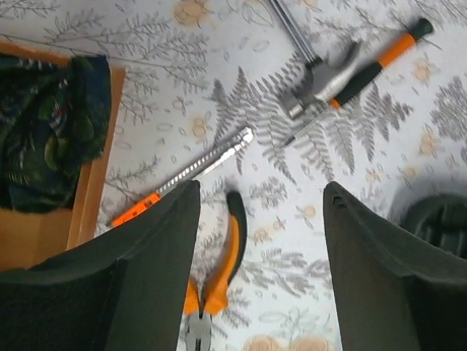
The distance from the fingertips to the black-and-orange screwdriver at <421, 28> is 210 millimeters.
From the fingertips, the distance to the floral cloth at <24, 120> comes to 137 millimeters.
